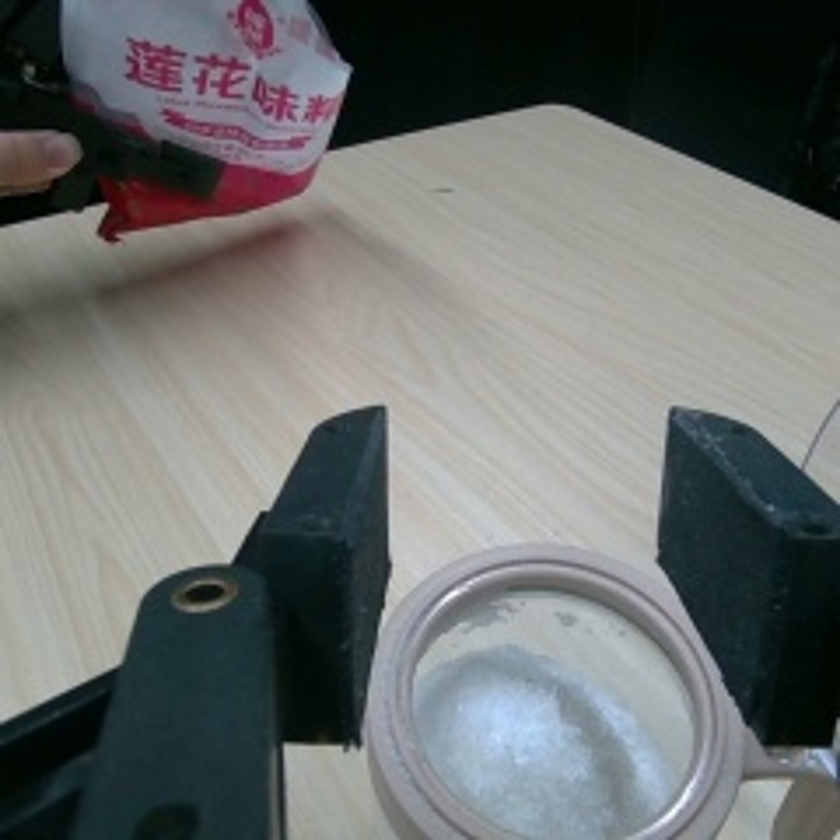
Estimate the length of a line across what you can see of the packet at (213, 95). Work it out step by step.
Actual size ~ 13.0 cm
Opposite edges: (101, 118), (348, 68)
Size in the image = sqrt((348 - 101)**2 + (118 - 68)**2) = 252 px
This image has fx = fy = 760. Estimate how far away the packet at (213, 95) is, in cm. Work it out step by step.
Depth = focal length * actual size / size in the image = 760 * 13.0 / 252 = 39.2 cm
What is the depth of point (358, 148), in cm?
62.0
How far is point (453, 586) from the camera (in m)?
0.178
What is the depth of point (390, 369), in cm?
39.5
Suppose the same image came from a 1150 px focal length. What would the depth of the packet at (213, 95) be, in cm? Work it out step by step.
Depth = focal length * actual size / size in the image = 1150 * 13.0 / 252 = 59.3 cm
